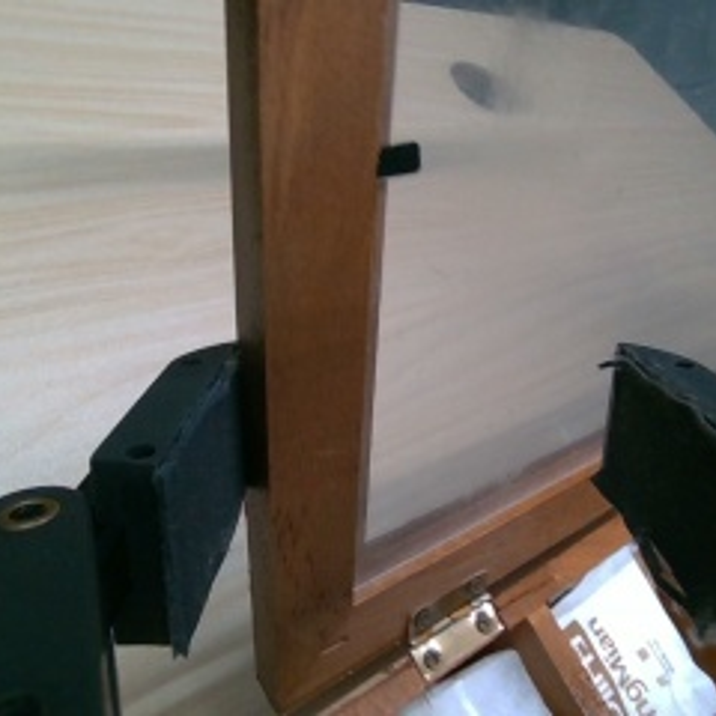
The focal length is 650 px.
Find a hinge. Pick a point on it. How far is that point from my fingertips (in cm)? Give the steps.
Where the fingertips would meet: at (430, 401), depth ≈ 11.4 cm
Hinge: at (457, 625), depth ≈ 14.5 cm
Forward = object depth − fingertip depth = 14.5 − 11.4 = 3.1 cm
Right of the fingertips ≈ 0.9 cm
Down from the fingertips ≈ 5.2 cm
Distance = √(forward² + right² + down²) = √(3.1² + 0.9² + 5.2²) = 6.1 cm
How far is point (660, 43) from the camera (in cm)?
13.5
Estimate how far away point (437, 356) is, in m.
0.11
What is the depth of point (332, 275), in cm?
8.5
